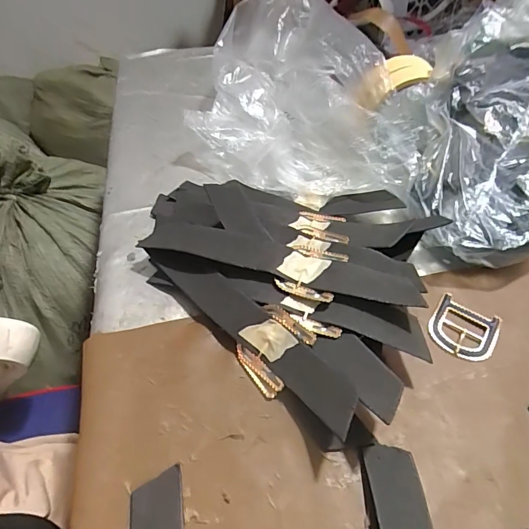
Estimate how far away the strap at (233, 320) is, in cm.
29.2
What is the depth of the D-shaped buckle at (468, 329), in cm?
31.6
